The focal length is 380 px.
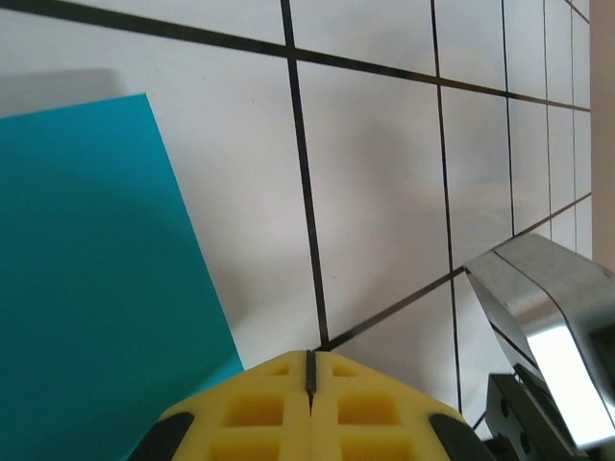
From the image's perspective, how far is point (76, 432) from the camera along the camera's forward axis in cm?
8.2

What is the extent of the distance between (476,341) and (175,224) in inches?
7.94

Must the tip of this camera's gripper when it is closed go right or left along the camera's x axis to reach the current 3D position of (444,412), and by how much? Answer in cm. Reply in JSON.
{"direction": "right", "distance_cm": 2.2}

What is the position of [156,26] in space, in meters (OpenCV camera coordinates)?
(-0.036, -0.050, 0.091)

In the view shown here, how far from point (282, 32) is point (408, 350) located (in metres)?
0.140

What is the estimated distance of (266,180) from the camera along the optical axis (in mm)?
115

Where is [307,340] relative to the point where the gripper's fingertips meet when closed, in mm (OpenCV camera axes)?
(-1, 2, 35)

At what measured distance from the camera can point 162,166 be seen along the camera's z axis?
91mm

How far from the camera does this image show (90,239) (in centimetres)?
8.0

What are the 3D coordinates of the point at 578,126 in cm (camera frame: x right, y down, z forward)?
(29.8, -11.7, 41.2)

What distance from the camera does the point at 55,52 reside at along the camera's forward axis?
0.077 metres

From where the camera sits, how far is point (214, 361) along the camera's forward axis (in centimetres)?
10.3

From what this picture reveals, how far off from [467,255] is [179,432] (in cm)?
19.4

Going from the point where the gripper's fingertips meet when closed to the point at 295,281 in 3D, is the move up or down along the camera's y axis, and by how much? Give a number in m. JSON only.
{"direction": "up", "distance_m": 0.018}

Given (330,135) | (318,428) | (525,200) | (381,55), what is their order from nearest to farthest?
1. (318,428)
2. (330,135)
3. (381,55)
4. (525,200)

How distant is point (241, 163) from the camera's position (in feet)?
0.357

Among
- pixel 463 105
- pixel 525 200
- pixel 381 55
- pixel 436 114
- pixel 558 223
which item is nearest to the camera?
pixel 381 55

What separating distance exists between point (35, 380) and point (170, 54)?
7.9 cm

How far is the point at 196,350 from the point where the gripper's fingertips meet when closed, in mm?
31

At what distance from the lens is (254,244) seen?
0.368ft

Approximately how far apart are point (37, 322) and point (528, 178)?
0.321 metres

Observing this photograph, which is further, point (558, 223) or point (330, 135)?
point (558, 223)

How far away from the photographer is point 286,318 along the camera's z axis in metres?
0.122

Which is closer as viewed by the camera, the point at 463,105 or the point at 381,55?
the point at 381,55

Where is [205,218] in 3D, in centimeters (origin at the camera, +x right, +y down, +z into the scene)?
(-2.7, -0.4, 10.1)

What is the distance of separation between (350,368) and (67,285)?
62 mm

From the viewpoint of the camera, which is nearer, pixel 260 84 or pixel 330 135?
pixel 260 84
